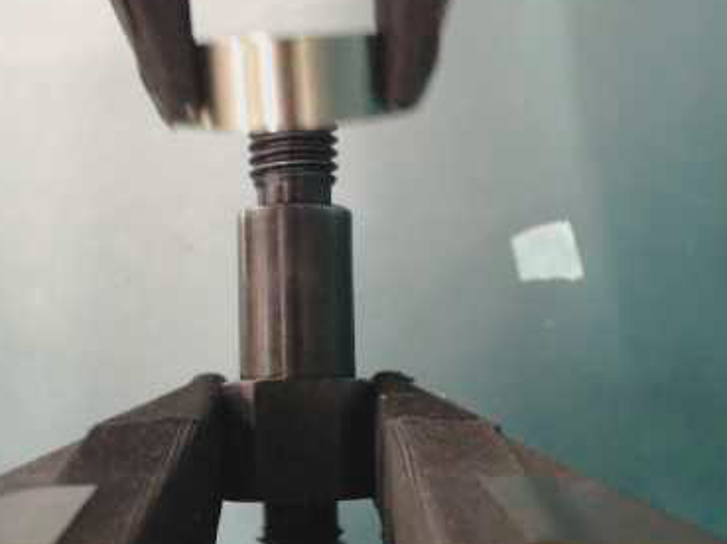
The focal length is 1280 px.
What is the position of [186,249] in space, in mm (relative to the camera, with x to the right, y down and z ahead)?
(-32, -4, 232)

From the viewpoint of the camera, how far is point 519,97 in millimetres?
228

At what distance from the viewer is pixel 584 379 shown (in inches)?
8.23

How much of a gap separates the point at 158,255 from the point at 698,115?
97 mm

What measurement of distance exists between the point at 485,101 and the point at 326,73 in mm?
101

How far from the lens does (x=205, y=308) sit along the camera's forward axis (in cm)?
22.8

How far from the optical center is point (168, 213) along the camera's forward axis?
0.773 feet

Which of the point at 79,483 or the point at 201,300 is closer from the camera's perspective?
the point at 79,483

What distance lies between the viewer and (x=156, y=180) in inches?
9.39

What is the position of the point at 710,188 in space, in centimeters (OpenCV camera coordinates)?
(5.7, -1.4, 21.6)

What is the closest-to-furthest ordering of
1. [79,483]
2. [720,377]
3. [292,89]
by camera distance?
[79,483]
[292,89]
[720,377]

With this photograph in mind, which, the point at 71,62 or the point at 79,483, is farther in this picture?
the point at 71,62

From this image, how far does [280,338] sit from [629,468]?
0.245 ft

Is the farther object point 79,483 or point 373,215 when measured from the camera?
point 373,215

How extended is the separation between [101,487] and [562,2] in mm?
155

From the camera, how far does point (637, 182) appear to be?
21.9cm

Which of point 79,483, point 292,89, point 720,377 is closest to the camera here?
point 79,483

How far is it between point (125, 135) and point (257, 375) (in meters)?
0.10

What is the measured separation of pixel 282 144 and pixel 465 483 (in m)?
0.07

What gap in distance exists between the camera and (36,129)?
0.25 m

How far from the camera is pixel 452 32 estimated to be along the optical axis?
0.24 meters

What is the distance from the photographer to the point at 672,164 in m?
0.22

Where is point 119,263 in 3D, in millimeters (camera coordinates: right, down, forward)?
(-45, -2, 234)
